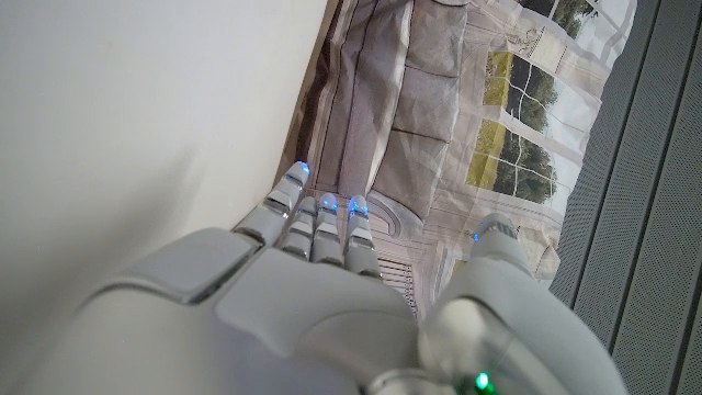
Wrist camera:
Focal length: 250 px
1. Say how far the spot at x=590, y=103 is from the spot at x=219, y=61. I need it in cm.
approximately 100.2 cm
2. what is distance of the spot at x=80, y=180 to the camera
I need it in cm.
approximately 12.2 cm
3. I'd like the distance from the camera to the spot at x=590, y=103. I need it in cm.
approximately 74.3 cm
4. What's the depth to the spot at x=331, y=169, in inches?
approximately 22.9 in
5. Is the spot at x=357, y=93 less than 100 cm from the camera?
yes
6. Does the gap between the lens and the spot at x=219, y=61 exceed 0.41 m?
no
